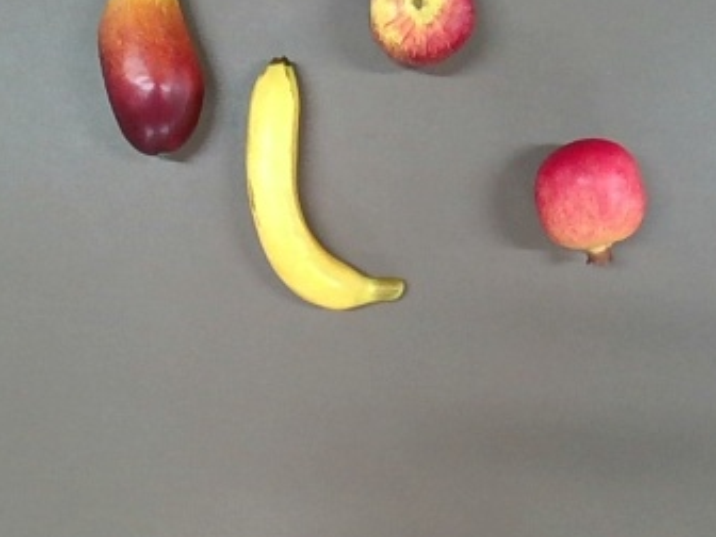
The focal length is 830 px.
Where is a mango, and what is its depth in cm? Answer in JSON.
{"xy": [148, 54], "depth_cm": 55.1}
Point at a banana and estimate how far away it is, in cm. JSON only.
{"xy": [305, 265], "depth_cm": 59.9}
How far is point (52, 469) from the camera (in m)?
0.66
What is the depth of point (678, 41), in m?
0.60
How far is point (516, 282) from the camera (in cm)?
63.3
